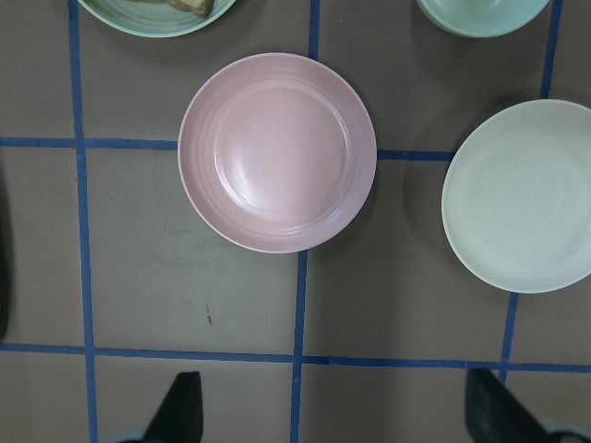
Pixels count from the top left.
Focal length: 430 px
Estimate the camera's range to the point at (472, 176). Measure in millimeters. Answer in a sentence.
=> The point at (472, 176) has a depth from the camera of 459 mm.
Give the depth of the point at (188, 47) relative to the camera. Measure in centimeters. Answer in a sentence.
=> The point at (188, 47) sits 44.4 cm from the camera.
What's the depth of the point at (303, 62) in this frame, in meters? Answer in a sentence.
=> From where the picture was taken, the point at (303, 62) is about 0.431 m away.
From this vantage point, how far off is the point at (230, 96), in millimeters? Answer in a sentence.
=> The camera sees the point at (230, 96) at a depth of 446 mm.
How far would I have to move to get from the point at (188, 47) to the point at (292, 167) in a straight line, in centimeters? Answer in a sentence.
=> In the real scene, the point at (188, 47) and the point at (292, 167) are separated by 16.2 cm, point to point.
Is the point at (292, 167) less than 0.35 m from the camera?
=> Nope.
